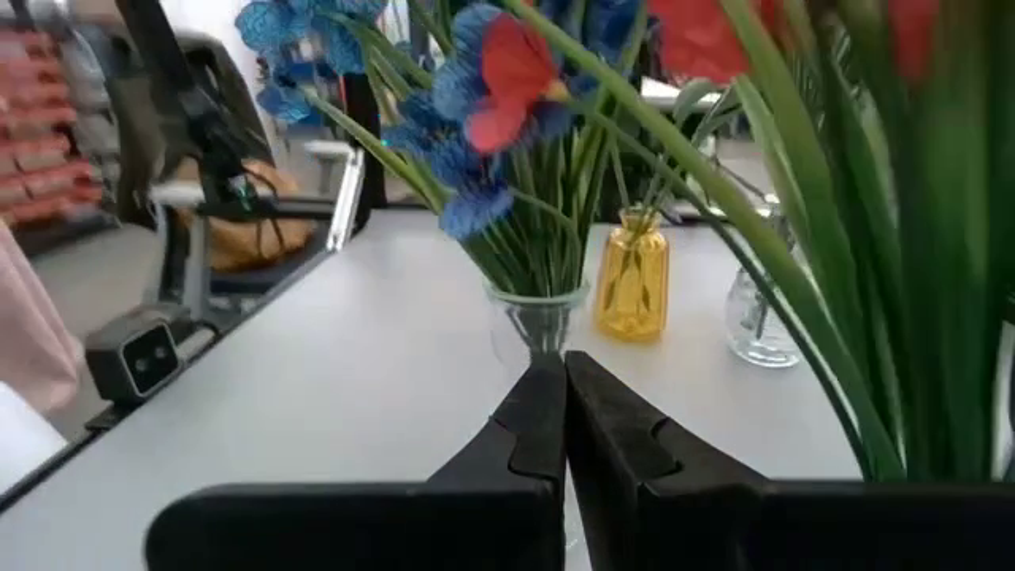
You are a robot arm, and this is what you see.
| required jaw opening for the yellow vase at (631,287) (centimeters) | 6 |
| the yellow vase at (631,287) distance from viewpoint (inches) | 17 |
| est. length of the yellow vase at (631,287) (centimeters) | 11 |
